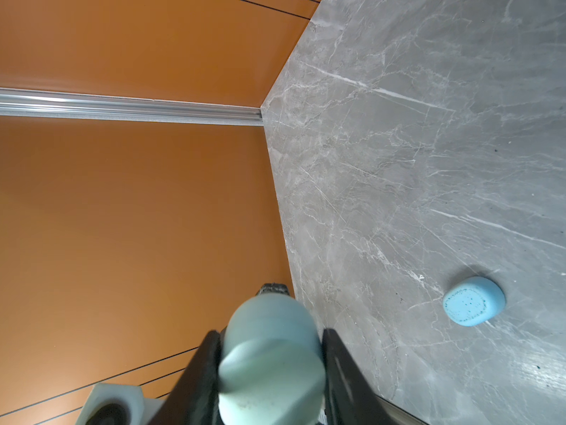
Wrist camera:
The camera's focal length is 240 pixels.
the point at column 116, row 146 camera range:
61.7 centimeters
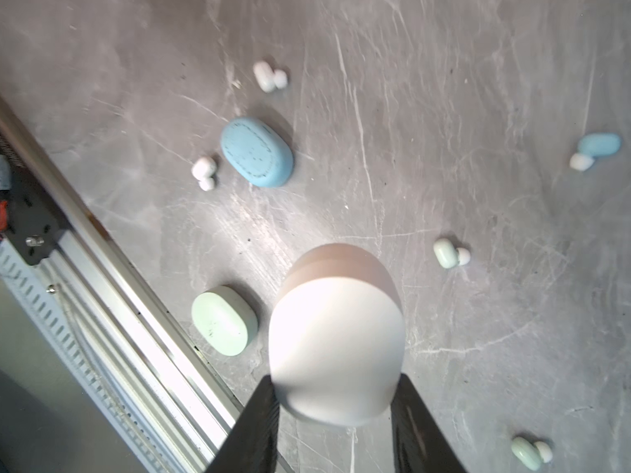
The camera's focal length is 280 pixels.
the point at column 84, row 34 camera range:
27.8 centimeters
